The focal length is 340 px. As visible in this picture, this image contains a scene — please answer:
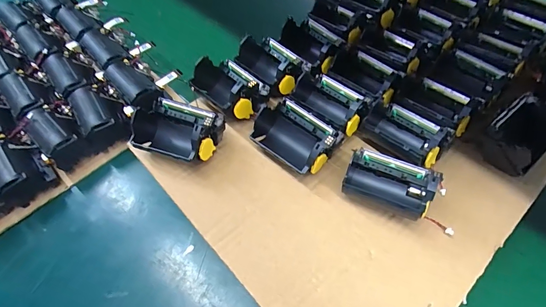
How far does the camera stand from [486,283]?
0.32 meters

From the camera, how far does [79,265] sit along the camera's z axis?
31.4 cm

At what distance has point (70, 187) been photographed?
360mm

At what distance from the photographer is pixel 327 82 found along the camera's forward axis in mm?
348

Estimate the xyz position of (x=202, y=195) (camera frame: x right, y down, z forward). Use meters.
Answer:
(-0.062, 0.037, 0.295)

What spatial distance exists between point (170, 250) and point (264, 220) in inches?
4.23

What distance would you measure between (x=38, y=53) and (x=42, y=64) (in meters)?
0.01

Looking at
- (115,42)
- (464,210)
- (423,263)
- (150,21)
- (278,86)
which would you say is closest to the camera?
(423,263)

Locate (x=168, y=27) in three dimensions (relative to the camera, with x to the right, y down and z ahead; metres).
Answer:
(-0.155, -0.186, 0.500)

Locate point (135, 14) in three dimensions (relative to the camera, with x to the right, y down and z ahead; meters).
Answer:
(-0.199, -0.202, 0.493)

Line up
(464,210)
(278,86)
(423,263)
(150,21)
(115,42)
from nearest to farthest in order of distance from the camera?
(423,263) < (464,210) < (278,86) < (115,42) < (150,21)

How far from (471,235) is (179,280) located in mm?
257

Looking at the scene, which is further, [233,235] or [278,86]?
[278,86]

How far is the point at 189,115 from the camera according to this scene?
1.040 ft

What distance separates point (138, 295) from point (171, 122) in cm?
16.0

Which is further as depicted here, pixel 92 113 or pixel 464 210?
pixel 92 113

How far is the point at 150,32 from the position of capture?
1.560 feet

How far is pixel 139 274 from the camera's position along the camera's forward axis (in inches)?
12.35

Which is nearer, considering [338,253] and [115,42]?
[338,253]

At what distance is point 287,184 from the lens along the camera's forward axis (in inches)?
11.94

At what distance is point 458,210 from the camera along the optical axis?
0.973 ft

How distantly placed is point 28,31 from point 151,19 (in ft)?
0.51

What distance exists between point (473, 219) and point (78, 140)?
1.253 feet
